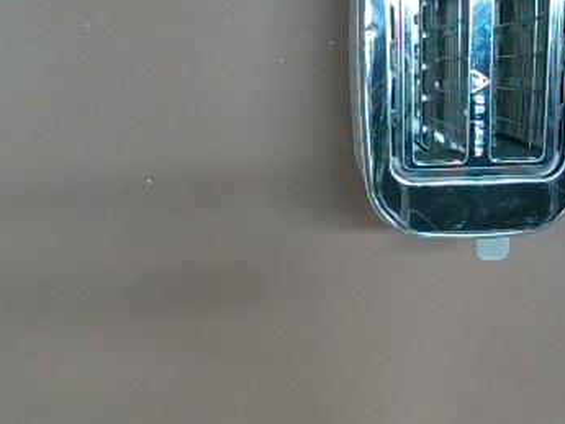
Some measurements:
Input: Between the surface at x=379, y=282 and the surface at x=544, y=31, how far is it? Answer in millimeters.
Output: 299 millimetres
Input: What's the distance from my viewpoint to the surface at x=544, y=31? Answer in millimeters.
Output: 409 millimetres
Input: Which is closer: the surface at x=38, y=138, the surface at x=452, y=141?
Output: The surface at x=452, y=141
Input: If I'm looking through this camera, how far away is the surface at x=336, y=321? Answer in millimeters.
Output: 639 millimetres
Input: How far back from the lens is the surface at x=379, y=282? Answer in millimeters.
Output: 628 millimetres
